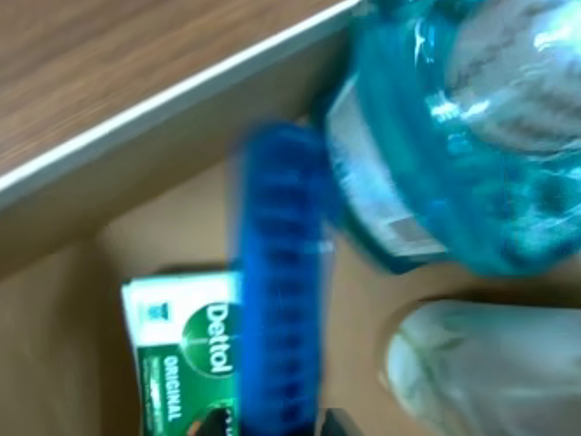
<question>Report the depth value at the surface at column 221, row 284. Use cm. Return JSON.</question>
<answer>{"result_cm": 22}</answer>
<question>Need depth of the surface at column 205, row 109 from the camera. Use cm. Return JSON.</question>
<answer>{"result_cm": 16}</answer>
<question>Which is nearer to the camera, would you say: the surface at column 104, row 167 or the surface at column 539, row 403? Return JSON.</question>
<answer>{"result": "surface at column 539, row 403"}</answer>
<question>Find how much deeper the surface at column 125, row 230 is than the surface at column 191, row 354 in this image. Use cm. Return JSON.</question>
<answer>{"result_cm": 3}</answer>
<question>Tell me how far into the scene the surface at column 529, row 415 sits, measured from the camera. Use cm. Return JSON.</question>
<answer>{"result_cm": 14}</answer>
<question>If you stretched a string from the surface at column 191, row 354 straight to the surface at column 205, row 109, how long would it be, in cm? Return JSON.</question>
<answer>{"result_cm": 10}</answer>
